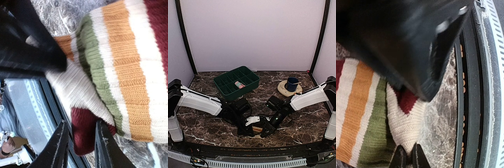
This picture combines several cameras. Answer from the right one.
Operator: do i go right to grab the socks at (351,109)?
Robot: no
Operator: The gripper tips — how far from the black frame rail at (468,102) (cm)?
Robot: 9.6 centimeters
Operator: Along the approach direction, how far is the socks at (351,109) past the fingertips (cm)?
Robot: 1.5 centimeters
